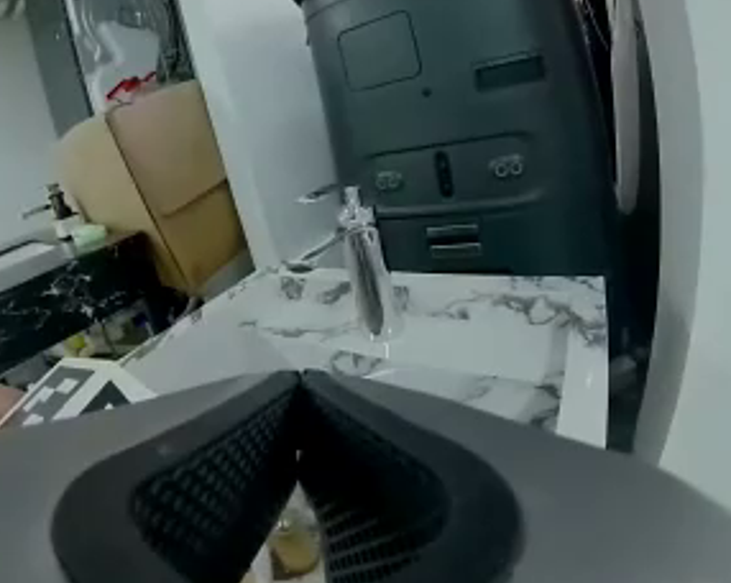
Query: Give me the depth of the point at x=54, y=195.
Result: 91.9 cm.
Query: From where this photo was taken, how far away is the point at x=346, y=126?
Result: 73.3 cm.
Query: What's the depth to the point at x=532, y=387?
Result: 33.5 cm.
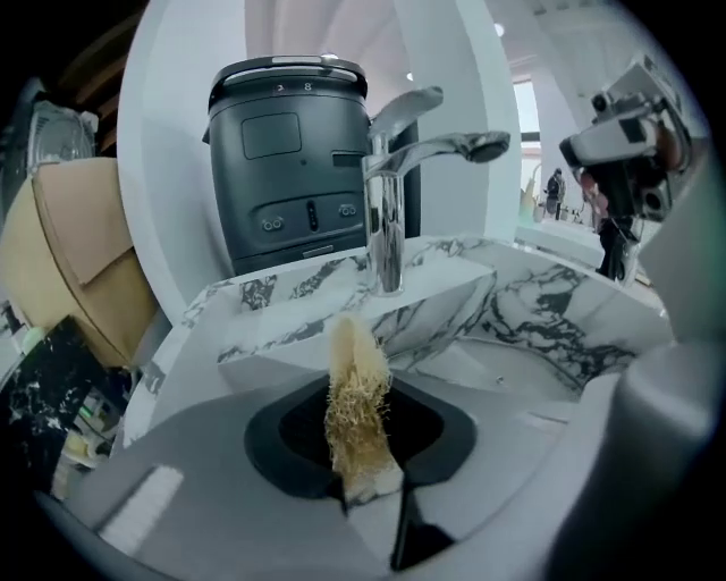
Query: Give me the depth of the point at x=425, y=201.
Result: 49.3 cm.
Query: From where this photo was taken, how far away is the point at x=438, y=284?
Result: 21.0 cm.
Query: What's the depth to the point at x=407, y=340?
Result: 20.5 cm.
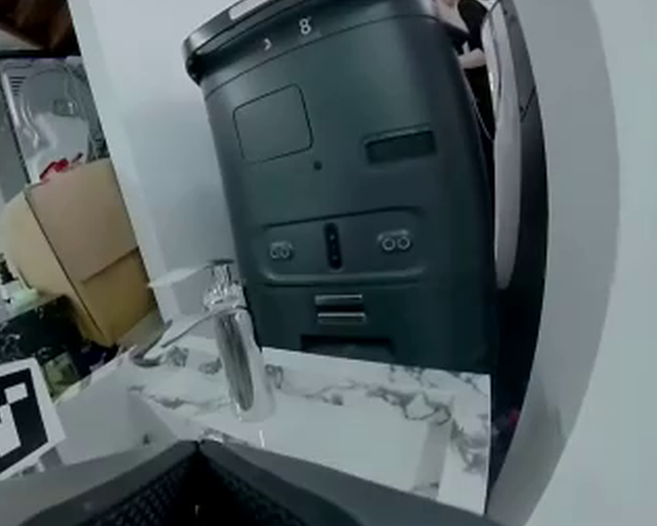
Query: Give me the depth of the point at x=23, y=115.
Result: 92.6 cm.
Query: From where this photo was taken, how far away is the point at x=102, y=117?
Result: 61.7 cm.
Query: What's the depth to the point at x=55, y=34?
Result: 134.6 cm.
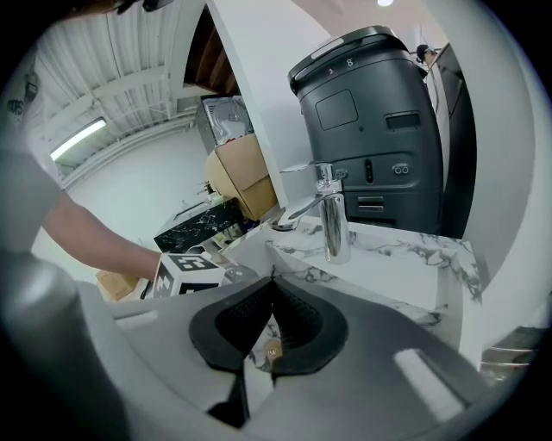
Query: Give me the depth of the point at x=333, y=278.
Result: 20.2 cm.
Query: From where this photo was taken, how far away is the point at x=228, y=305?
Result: 6.2 cm.
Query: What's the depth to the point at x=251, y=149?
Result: 66.6 cm.
